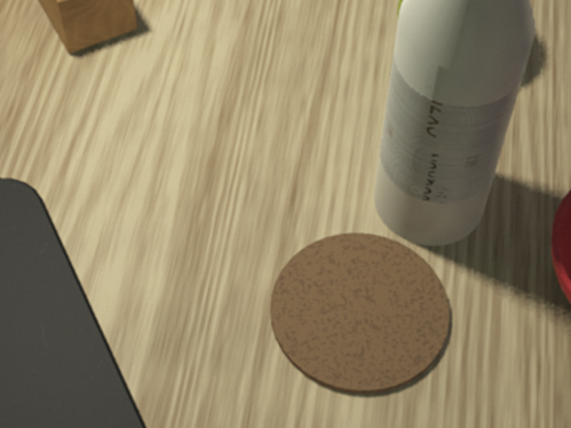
Input: How far is point (470, 2) from the coaster at (359, 312) in centimeters?
Output: 17.6 cm
Input: Give me the range from the camera to the coaster at (359, 312). Give it in centimeters.
Output: 55.8 cm
Input: Depth estimate for point (81, 181), please. Give it in centimeters.
Output: 60.5 cm
Input: Work out how far point (401, 285) is from point (81, 181). Give it in centimeters.
Output: 18.2 cm
Input: Using depth, how far is point (418, 90) from point (65, 422) in centimeters?
Output: 22.1 cm
Input: From the camera's point of view, which is nearer: point (470, 2) or point (401, 285)?
Output: Point (470, 2)
Input: What's the distance from my viewpoint to point (31, 359) in centimeters?
Output: 53.5 cm
